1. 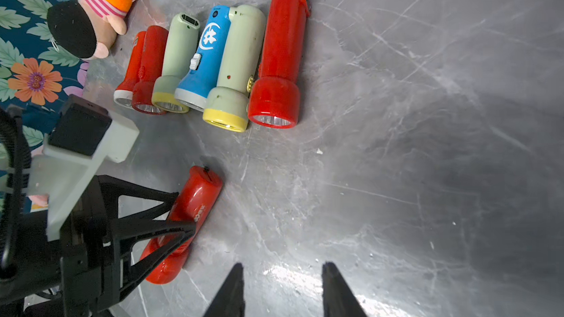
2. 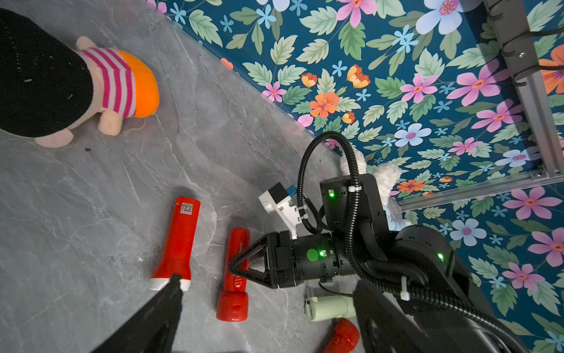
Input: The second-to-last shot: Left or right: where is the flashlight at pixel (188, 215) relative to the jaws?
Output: Measured against the claw, the flashlight at pixel (188, 215) lies left.
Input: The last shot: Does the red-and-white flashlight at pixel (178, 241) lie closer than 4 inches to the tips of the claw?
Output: no
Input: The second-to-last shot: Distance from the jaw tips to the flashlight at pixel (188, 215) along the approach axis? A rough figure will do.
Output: Along where the gripper points, the separation between its tips and the flashlight at pixel (188, 215) is 5 inches.
